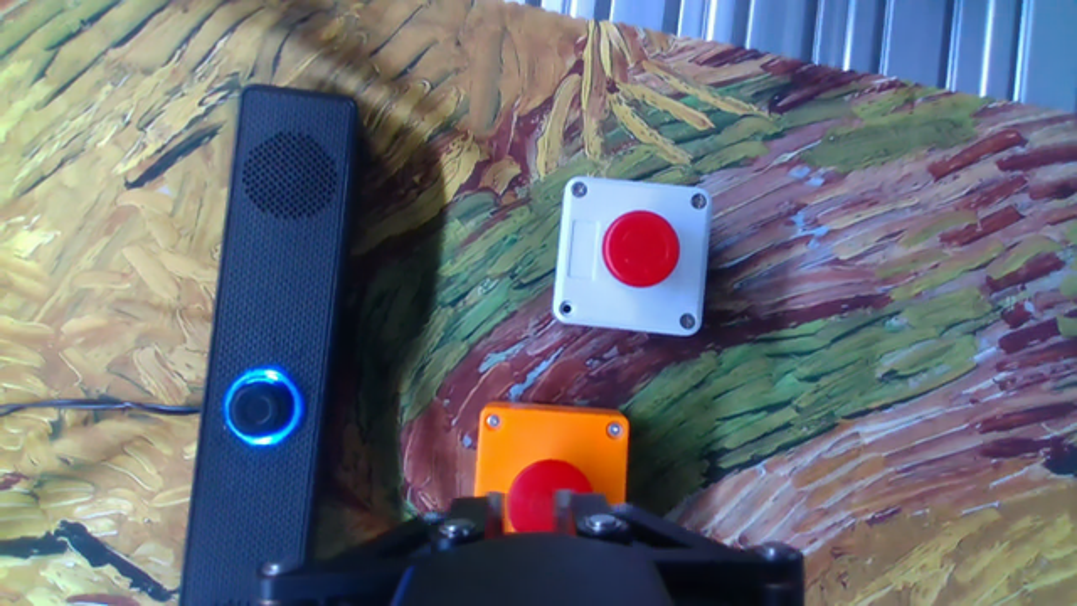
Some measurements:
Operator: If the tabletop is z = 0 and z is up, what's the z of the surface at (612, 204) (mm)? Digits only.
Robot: 67
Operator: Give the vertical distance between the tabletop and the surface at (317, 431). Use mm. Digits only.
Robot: 49
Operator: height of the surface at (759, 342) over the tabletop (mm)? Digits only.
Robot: 0
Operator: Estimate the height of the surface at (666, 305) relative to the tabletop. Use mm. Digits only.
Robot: 67
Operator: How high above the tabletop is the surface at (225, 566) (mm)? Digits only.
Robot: 51
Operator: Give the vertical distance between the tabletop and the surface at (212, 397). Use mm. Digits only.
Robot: 51
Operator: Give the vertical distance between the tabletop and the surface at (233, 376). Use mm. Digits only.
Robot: 52
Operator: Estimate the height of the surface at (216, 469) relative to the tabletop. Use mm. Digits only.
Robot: 52
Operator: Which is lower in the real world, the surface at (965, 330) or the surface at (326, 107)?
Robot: surface at (965, 330)
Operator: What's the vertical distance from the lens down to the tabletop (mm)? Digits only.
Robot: 425
